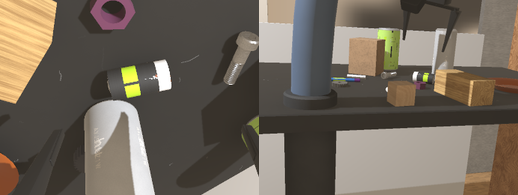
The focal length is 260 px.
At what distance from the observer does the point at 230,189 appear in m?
0.575

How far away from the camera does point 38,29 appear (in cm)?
14.6

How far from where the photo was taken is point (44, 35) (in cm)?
14.5

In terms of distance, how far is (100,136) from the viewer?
0.715 feet

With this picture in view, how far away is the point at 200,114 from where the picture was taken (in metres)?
0.287

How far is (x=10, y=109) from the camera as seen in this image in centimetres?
24.1

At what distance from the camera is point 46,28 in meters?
0.151

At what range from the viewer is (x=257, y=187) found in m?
0.530
